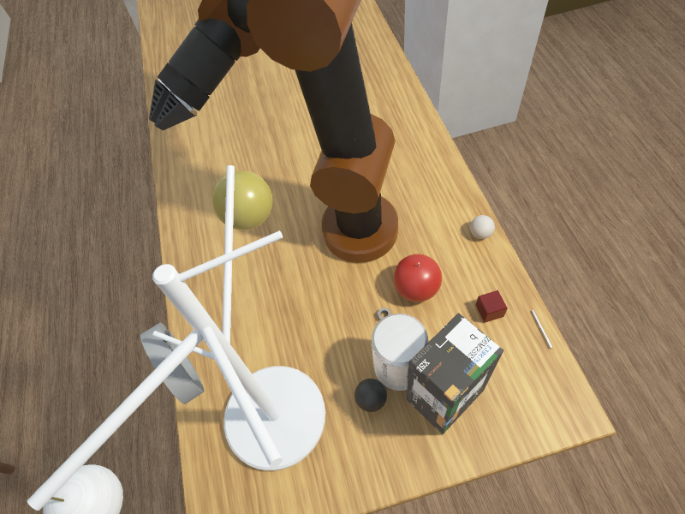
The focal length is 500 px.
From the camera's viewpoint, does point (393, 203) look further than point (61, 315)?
No

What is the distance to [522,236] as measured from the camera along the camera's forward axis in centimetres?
191.7

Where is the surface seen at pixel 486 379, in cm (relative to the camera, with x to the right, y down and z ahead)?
(18.5, 15.7, 64.6)

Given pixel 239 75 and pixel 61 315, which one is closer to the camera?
pixel 239 75

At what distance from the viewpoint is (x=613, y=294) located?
5.780 feet

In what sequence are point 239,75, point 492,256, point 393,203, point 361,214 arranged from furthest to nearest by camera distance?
point 239,75, point 393,203, point 492,256, point 361,214

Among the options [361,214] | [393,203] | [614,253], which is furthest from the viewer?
[614,253]

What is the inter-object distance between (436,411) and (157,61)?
3.344ft

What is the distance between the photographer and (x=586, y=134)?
84.91 inches

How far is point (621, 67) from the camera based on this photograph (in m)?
2.36

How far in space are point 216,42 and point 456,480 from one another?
0.69 meters

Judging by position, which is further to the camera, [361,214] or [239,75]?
[239,75]

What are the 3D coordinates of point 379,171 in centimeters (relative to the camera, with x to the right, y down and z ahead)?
(5.1, -11.7, 69.0)

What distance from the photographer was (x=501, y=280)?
2.642ft

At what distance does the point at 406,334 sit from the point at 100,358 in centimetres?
151.5

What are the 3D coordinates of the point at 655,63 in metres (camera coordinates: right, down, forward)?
(1.462, -0.902, 2.349)

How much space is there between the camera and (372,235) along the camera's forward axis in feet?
2.73

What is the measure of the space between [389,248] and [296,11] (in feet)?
1.45

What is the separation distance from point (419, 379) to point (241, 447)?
272 millimetres

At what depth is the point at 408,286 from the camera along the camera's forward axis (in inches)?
29.60

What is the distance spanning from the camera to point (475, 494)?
147.0 centimetres

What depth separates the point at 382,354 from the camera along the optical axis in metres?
0.64

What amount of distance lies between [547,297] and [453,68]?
2.993 ft
